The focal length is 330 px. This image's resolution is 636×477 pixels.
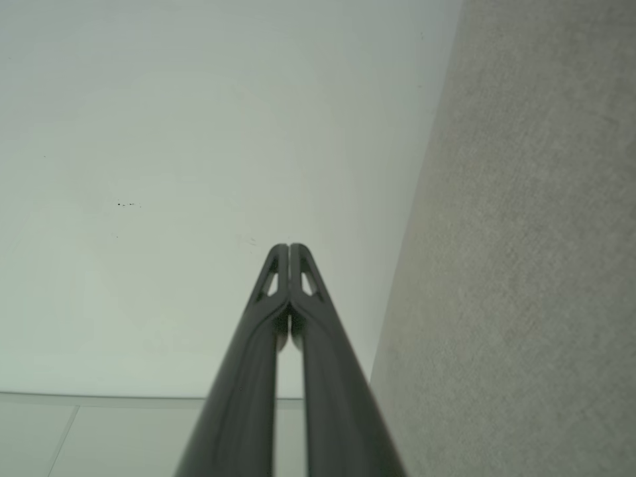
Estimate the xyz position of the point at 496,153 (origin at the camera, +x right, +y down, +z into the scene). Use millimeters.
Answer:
(118, -57, 224)

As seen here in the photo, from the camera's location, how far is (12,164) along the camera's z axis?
529 mm

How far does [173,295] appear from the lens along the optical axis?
2.261 ft

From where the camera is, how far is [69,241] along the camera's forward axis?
0.604 m

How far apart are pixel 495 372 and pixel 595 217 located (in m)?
0.121

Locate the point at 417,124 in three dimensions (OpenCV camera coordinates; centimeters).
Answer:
(16.5, -19.1, 55.4)

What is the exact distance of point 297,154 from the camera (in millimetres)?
570

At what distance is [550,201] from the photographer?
0.180 metres

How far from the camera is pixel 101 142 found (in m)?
0.537

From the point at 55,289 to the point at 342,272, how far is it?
25.52 inches

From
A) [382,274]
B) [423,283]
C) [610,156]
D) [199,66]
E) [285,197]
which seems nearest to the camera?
[610,156]

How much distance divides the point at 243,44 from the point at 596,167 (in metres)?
0.476

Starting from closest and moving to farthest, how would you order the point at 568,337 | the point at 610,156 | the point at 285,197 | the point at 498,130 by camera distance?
the point at 610,156 → the point at 568,337 → the point at 498,130 → the point at 285,197

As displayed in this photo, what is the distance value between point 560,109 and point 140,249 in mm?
675

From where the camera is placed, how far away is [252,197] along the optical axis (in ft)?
2.006

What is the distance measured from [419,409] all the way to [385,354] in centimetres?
13.1

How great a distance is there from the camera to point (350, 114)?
1.771 ft

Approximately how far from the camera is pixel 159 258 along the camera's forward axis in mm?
642

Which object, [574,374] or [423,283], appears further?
[423,283]

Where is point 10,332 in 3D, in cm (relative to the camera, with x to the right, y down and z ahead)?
(-77.8, 24.1, 72.5)

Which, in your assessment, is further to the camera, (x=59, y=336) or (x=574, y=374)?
(x=59, y=336)

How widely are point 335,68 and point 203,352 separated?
0.706 m

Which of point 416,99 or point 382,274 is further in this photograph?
point 382,274
